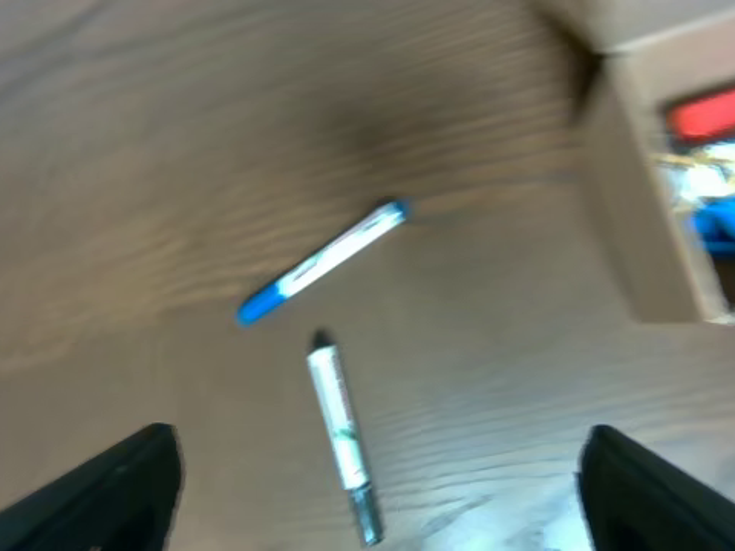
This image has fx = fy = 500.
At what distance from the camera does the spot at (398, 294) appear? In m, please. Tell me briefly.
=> 0.347m, roughly.
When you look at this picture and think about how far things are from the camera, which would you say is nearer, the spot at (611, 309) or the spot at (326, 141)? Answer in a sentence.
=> The spot at (611, 309) sits closer.
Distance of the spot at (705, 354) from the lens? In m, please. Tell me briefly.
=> About 0.303m.
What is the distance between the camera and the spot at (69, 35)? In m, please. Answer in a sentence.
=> It's roughly 0.430m from the lens.
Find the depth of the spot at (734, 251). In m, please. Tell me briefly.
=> Looks like 0.281m.
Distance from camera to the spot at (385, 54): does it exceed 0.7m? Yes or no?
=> No
